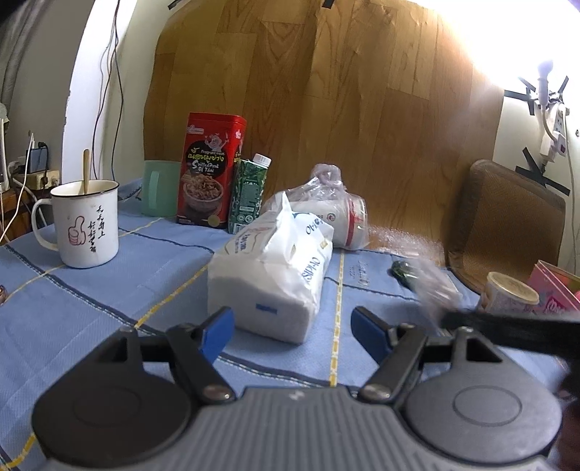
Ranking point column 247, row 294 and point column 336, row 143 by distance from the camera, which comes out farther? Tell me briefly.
Point column 336, row 143.

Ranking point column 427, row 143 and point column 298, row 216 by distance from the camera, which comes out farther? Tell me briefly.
Point column 427, row 143.

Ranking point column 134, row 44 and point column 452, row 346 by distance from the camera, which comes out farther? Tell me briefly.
Point column 134, row 44.

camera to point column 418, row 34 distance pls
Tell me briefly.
Somewhere near 369 millimeters.

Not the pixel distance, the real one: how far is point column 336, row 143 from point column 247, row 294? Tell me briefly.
385 millimeters

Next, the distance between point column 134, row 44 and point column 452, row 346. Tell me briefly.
The distance is about 773 millimeters.

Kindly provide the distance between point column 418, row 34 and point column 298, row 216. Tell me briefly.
Roughly 475 millimeters.

